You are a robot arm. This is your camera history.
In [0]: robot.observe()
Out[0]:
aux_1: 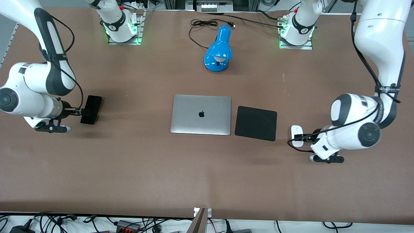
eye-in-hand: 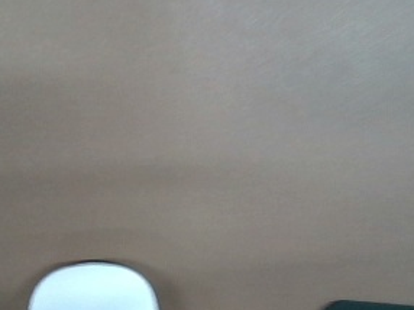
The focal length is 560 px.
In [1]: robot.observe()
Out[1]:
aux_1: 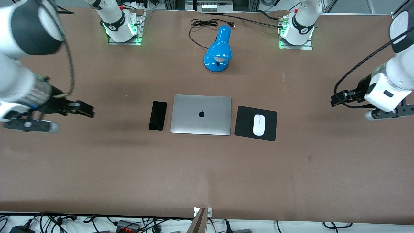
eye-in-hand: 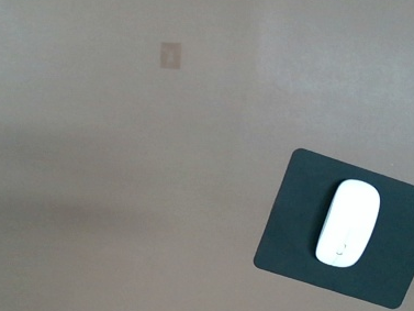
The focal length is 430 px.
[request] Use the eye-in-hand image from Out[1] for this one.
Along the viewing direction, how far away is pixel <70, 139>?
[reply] About 51.5 centimeters.
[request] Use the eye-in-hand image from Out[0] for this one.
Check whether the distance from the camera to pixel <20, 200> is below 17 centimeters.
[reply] No.
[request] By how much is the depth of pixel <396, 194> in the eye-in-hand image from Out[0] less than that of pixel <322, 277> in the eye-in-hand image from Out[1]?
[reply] 28.4 centimeters.
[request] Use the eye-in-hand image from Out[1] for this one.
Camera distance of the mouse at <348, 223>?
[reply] About 51.6 centimeters.
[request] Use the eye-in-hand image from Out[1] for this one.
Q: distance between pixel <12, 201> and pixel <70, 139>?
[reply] About 10.9 centimeters.
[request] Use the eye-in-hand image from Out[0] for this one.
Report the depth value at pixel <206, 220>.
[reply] About 25.4 centimeters.
